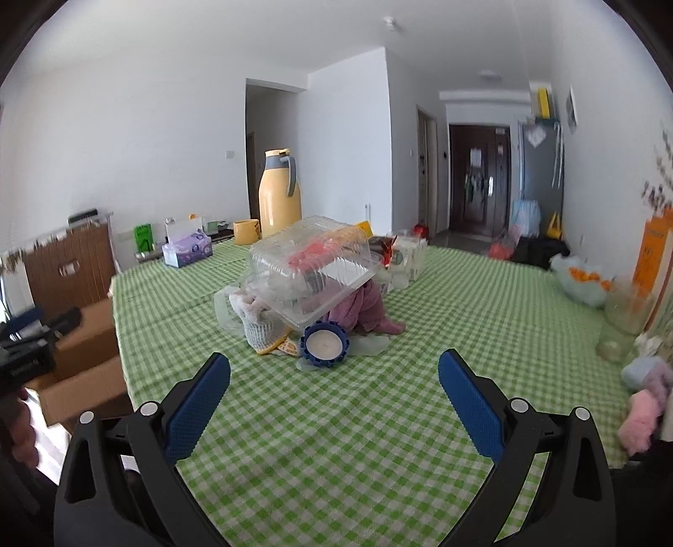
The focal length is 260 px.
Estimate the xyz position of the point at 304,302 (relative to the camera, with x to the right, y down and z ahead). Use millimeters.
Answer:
(-29, 22, 243)

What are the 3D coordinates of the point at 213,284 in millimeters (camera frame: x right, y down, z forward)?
(-266, 11, 522)

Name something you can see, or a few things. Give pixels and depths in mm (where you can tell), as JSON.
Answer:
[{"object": "yellow thermos", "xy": [278, 194], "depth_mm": 766}, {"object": "blue ribbed lid", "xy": [325, 345], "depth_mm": 291}, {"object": "clear plastic clamshell box", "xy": [311, 269]}, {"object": "pink cloth", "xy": [366, 312], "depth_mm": 318}, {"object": "white mesh cloth", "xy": [263, 333]}, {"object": "green checked table", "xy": [442, 337], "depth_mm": 317}]

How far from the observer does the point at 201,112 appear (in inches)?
86.69

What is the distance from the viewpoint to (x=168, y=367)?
0.27 meters

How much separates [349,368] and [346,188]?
331.9 cm

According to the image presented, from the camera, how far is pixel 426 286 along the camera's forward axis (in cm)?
47.3

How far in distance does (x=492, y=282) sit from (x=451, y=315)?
0.19 m

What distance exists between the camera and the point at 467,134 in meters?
3.84

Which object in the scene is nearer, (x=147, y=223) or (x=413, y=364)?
(x=413, y=364)

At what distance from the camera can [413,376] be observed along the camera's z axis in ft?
0.84

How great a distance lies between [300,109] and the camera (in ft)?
10.94

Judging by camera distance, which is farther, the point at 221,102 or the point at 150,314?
the point at 221,102

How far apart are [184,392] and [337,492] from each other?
0.461 feet

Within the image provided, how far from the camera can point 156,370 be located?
0.849ft

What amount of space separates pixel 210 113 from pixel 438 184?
3731 millimetres

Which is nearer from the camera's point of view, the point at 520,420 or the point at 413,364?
the point at 520,420

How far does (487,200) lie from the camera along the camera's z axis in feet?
13.35
